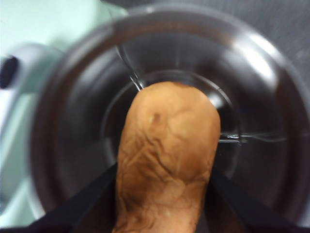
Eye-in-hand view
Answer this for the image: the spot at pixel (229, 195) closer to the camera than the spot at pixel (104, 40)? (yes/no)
Yes

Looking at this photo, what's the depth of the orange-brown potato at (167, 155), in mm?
84 millimetres

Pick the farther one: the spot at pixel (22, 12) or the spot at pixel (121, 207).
The spot at pixel (22, 12)

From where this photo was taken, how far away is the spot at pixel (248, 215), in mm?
71 millimetres

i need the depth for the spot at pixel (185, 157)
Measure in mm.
86 millimetres

